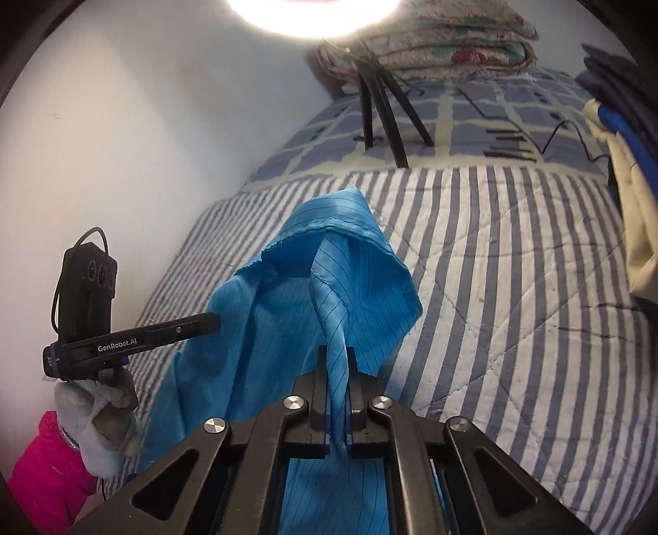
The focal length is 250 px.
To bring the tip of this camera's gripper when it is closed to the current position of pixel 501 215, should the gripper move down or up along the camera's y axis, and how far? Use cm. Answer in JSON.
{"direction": "up", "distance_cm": 11.1}

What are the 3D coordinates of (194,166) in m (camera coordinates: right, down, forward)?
(-0.313, -0.272, 0.463)

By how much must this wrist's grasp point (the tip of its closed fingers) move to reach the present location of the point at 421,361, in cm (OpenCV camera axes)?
(6.7, 2.2, 4.9)

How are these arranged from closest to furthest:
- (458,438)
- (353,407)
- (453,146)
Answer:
(458,438) → (353,407) → (453,146)

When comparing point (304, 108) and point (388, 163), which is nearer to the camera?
point (388, 163)

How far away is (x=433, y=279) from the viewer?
213 millimetres

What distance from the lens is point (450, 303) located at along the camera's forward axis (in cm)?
19.4

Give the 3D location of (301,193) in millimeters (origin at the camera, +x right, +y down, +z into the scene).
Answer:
(-50, -150, 387)

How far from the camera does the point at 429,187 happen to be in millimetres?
281

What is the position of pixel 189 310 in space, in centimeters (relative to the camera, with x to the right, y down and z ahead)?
(-21.9, 3.9, 34.0)

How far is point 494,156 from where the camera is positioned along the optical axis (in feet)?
0.95

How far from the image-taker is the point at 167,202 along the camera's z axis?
0.43 metres

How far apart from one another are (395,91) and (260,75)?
1.586ft

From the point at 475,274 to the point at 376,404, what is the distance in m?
0.17

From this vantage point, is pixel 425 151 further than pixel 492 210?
Yes

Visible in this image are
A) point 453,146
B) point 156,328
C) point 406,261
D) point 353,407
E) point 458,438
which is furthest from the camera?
point 453,146

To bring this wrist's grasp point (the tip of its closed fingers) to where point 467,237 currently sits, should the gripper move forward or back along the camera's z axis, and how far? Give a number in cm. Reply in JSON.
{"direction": "forward", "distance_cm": 9.2}

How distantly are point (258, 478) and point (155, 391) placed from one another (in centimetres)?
33.9

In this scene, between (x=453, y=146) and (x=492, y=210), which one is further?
(x=453, y=146)

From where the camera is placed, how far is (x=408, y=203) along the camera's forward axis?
284mm

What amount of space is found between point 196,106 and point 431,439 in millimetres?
681

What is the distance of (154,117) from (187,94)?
0.10 meters

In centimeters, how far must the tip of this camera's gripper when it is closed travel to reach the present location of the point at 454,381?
9.8

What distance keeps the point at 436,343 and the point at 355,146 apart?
1.436ft

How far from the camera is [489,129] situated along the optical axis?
0.33 meters

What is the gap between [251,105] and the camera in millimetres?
531

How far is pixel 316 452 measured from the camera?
0.231ft
